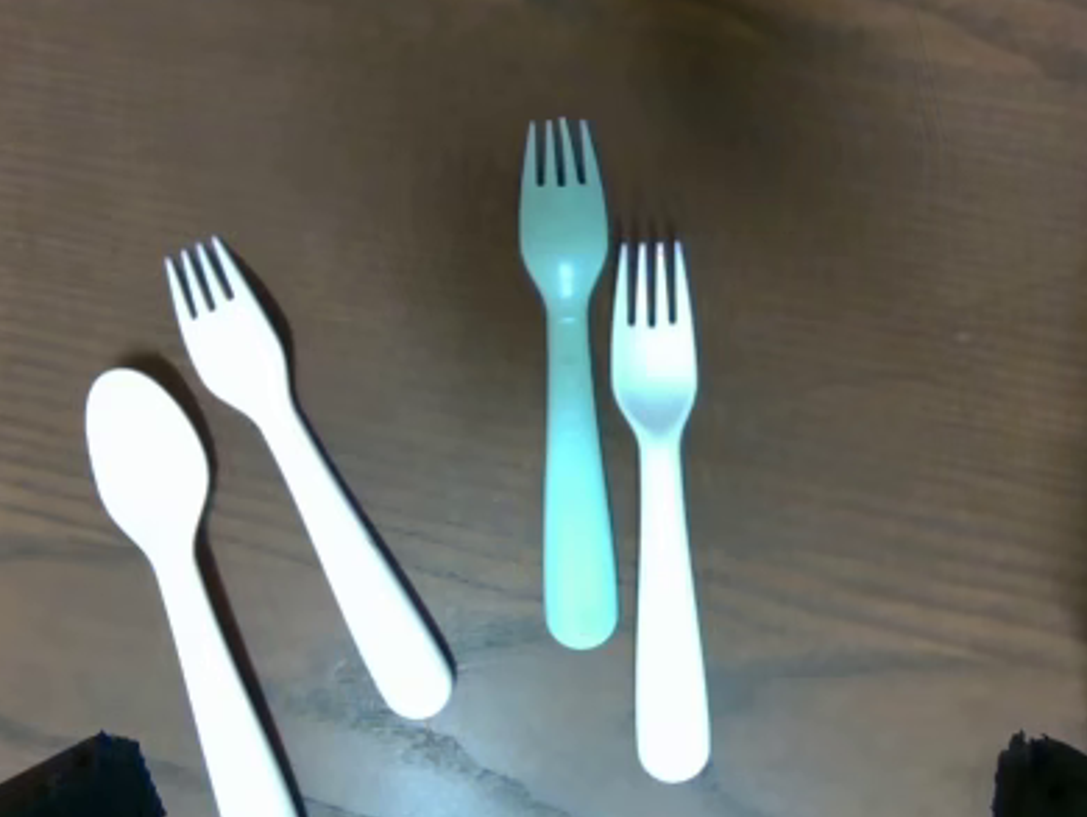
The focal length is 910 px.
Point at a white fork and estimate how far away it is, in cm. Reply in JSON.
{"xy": [227, 327], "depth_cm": 26.9}
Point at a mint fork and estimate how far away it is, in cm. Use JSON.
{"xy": [561, 174], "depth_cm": 27.2}
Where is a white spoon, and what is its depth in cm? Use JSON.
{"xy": [151, 469], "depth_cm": 27.1}
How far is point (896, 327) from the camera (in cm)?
27.8
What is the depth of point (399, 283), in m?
0.276
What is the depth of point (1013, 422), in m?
0.279
